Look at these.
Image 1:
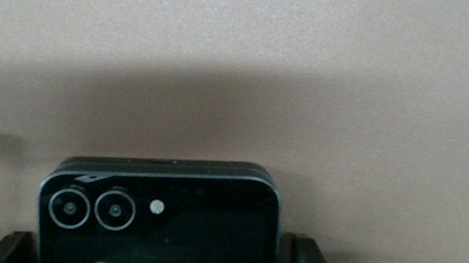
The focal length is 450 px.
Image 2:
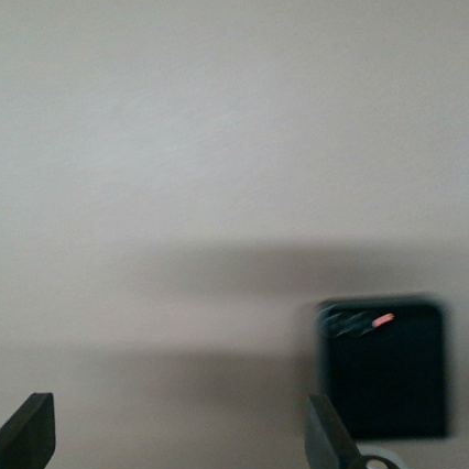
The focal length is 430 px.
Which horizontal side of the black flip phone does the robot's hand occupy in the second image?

Left.

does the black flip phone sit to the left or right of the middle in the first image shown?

Left.

